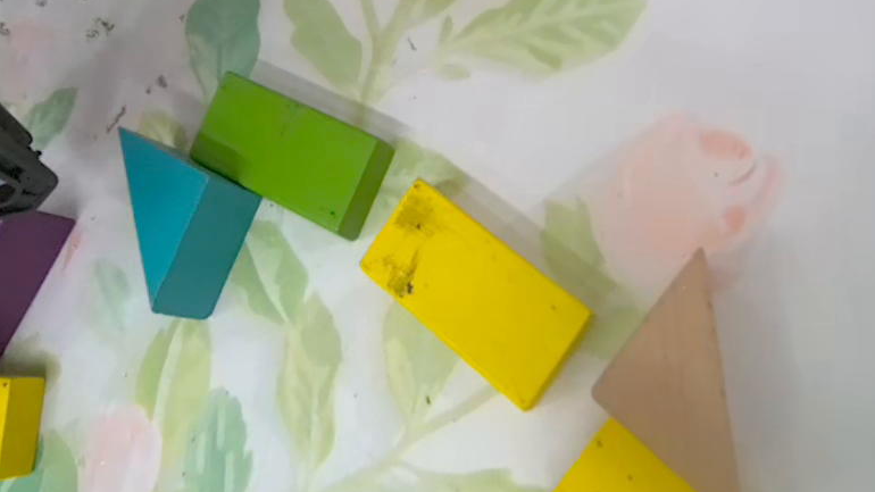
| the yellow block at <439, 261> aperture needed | 29 mm |
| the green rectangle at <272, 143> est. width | 29 mm |
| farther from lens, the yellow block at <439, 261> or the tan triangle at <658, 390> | the yellow block |
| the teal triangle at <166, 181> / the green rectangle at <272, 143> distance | 33 mm |
